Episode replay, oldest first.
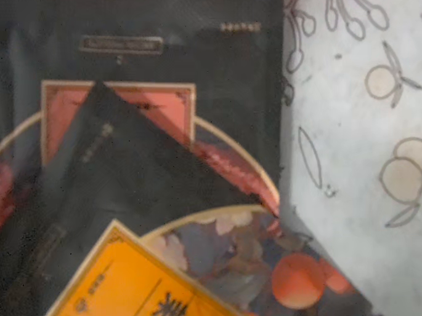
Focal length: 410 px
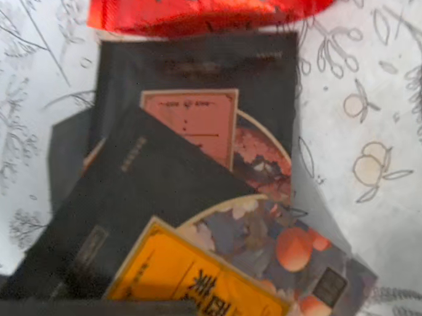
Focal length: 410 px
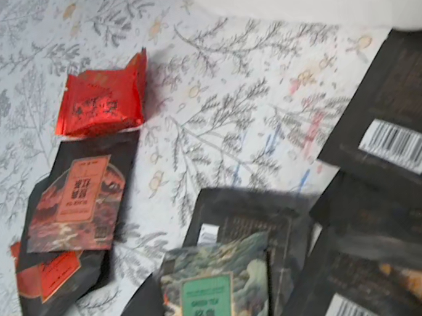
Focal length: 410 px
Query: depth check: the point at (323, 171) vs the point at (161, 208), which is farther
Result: the point at (161, 208)
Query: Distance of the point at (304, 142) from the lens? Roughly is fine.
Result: 10 inches
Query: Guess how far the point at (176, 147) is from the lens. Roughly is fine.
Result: 12 inches
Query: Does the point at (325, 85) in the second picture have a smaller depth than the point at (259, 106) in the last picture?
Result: yes
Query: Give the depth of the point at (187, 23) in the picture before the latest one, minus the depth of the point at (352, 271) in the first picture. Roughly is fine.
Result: 2 inches
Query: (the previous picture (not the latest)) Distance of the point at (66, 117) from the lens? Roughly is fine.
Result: 7 inches
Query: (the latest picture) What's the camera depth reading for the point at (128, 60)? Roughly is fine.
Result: 16 inches
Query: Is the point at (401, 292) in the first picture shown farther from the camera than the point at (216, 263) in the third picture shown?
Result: no
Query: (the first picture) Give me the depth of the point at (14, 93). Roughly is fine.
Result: 5 inches
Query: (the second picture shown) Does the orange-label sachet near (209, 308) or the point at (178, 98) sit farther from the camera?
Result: the point at (178, 98)
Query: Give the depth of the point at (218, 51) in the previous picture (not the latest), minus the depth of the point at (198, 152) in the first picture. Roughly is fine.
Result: 2 inches
